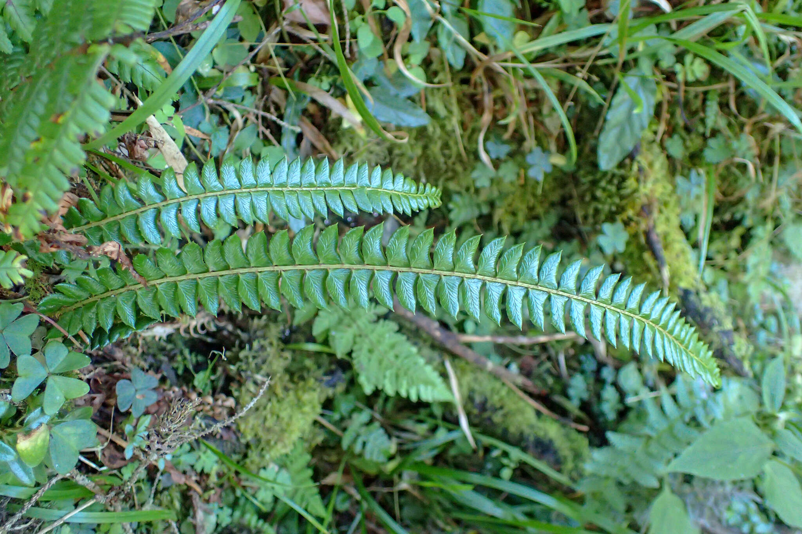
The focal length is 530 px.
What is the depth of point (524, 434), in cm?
33.9
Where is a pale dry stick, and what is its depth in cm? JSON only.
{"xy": [464, 350], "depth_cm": 33.9}
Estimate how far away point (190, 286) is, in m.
0.205
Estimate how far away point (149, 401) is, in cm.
23.4
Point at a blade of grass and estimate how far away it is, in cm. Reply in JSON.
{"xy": [96, 515], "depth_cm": 21.5}
